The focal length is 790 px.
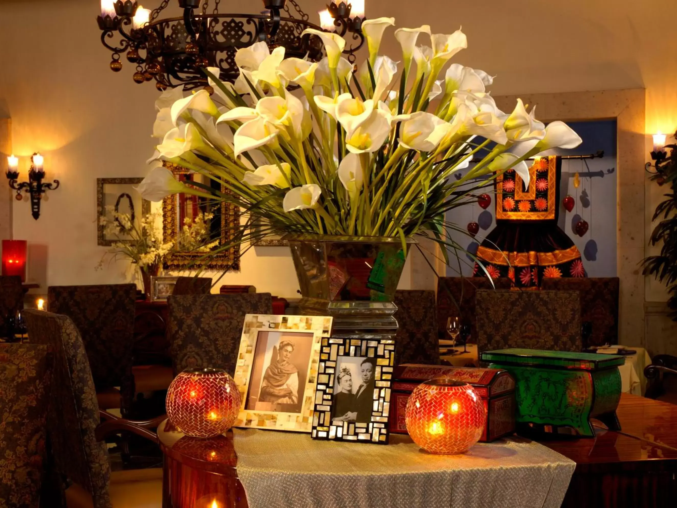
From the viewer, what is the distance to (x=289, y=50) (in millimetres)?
3785

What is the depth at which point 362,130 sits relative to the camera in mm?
1306

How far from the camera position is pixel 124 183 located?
748 cm

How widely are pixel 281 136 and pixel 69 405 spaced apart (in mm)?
1482

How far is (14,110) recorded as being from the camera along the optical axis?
7.78 metres

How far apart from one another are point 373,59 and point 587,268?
774 cm

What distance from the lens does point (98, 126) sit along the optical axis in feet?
24.8

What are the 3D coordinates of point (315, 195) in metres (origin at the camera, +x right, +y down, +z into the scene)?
(-0.04, -0.10, 1.36)

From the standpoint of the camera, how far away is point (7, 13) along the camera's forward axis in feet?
25.6

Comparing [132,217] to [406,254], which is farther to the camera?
[132,217]

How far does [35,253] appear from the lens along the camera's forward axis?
7.66 metres

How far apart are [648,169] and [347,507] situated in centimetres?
613

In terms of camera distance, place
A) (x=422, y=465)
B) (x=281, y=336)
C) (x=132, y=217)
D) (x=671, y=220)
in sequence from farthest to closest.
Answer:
(x=132, y=217) > (x=671, y=220) > (x=281, y=336) > (x=422, y=465)

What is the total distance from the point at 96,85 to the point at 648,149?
5.09 meters

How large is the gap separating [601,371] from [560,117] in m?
5.60

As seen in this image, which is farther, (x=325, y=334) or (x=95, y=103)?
(x=95, y=103)

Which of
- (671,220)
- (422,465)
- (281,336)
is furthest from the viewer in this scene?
(671,220)

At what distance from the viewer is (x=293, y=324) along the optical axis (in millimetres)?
1526

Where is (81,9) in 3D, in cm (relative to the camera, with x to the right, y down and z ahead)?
(-247, -235, 762)

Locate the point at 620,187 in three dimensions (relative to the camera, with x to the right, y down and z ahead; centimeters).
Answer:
(242, -57, 674)

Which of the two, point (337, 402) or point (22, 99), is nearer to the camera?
point (337, 402)

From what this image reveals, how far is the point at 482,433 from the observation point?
140 cm

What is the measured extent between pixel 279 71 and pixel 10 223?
7.00 meters
